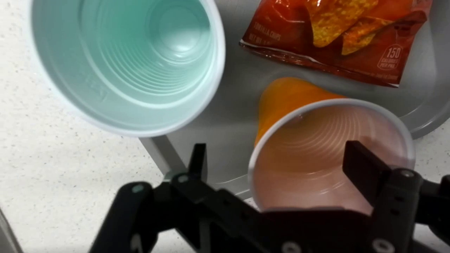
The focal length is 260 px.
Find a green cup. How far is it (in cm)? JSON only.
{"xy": [168, 77], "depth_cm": 20.3}
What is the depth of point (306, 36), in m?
0.192
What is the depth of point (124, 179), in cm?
29.9
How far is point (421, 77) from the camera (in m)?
0.243
